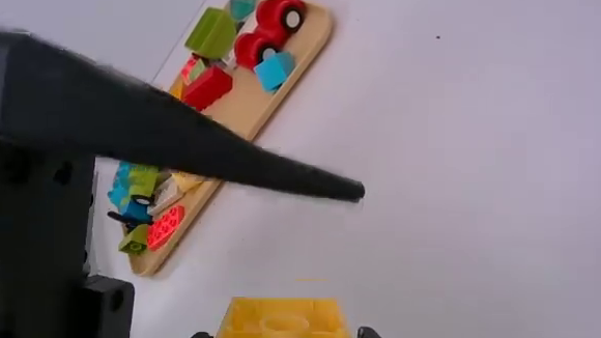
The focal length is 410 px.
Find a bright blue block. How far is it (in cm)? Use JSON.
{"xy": [274, 71], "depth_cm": 42.6}
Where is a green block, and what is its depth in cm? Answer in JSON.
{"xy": [212, 32], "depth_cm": 51.4}
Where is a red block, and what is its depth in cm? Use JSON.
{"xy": [206, 87], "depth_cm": 51.8}
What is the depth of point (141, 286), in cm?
50.2
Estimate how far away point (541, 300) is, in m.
0.211
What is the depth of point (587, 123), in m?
0.227
